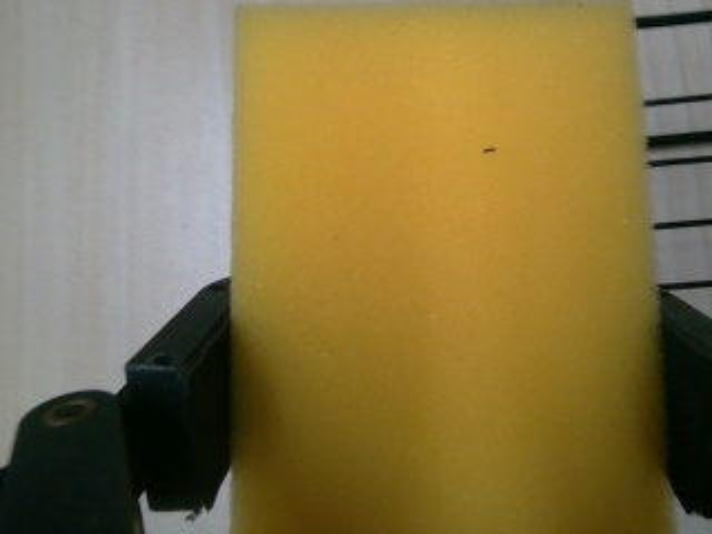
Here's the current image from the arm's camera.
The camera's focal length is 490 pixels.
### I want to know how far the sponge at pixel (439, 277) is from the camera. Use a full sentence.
Relative to the camera, the sponge at pixel (439, 277) sits at a depth of 7.2 cm.

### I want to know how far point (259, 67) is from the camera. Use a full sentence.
Relative to the camera, point (259, 67) sits at a depth of 7.5 cm.

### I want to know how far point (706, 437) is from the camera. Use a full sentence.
Relative to the camera, point (706, 437) sits at a depth of 6.4 cm.

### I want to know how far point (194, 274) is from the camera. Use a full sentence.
Relative to the camera, point (194, 274) sits at a depth of 18.2 cm.

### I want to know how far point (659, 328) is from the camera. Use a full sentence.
Relative to the camera, point (659, 328) sits at a depth of 7.4 cm.

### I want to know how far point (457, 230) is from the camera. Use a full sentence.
Relative to the camera, point (457, 230) sits at a depth of 7.2 cm.

